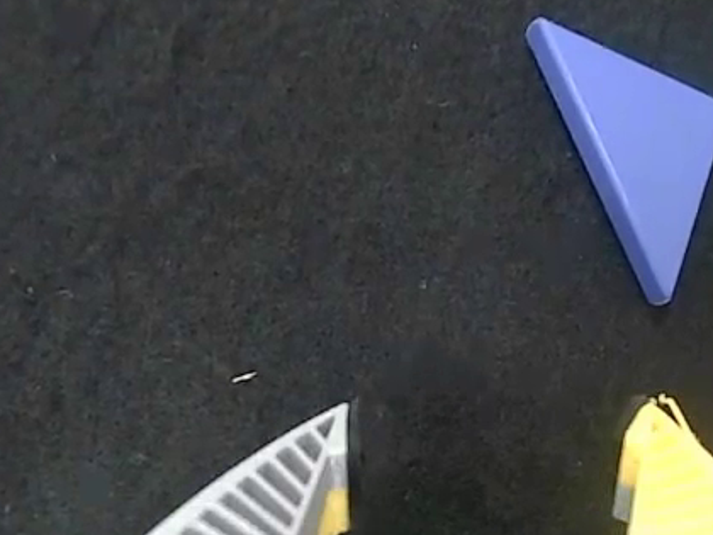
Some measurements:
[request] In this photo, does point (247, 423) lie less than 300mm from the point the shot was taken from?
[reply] Yes
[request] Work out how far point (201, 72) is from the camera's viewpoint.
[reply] 160mm
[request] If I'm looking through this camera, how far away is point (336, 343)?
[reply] 154mm
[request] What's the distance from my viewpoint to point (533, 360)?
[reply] 160mm
